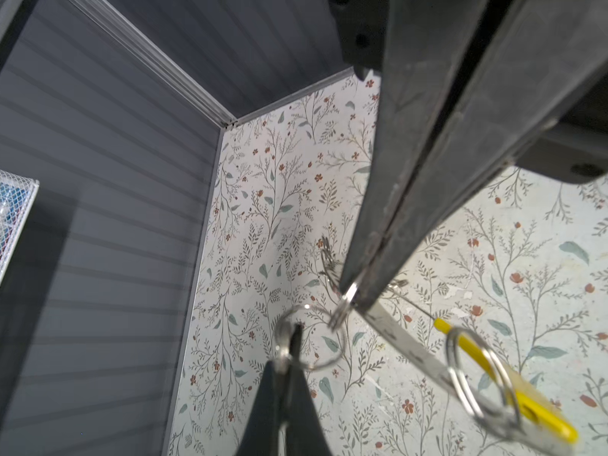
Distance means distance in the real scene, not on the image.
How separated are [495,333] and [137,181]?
67.9 cm

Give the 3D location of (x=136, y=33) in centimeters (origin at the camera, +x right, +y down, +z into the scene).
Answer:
(-37.5, -40.8, 53.9)

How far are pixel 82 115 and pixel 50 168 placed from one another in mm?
119

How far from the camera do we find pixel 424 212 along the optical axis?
0.218ft

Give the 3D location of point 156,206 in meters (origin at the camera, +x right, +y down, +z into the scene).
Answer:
(-0.355, -0.049, 0.583)

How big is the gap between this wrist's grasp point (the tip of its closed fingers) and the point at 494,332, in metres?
0.335

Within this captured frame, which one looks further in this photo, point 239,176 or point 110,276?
point 239,176

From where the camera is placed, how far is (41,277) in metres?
0.395

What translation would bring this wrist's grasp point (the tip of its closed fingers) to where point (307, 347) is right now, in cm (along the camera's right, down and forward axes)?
(1.4, 13.6, 33.8)

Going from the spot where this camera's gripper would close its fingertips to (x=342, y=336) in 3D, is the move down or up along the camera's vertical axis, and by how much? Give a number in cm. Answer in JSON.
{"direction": "down", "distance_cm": 10.5}

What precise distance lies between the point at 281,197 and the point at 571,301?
17.48 inches

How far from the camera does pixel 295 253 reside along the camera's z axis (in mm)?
496

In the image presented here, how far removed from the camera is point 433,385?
0.338 metres

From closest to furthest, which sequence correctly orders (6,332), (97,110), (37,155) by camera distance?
(6,332) → (37,155) → (97,110)

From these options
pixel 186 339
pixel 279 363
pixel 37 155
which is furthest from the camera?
pixel 186 339

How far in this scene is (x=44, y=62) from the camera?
1.372ft

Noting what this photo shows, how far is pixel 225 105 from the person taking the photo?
2.448ft

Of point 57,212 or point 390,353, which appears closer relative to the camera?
point 390,353

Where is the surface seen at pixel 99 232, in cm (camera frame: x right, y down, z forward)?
(-40.9, 0.8, 47.4)

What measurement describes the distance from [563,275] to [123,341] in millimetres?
708

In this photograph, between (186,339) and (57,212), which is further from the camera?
(186,339)

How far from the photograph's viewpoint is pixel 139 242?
54.3 centimetres

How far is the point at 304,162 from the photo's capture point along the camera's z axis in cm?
54.9

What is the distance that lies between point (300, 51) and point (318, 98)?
0.109 metres

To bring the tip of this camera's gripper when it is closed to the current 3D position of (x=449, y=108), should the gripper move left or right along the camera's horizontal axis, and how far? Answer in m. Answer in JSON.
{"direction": "right", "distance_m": 0.044}

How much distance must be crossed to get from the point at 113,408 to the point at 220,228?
1.328ft

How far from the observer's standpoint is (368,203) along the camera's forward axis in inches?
2.87
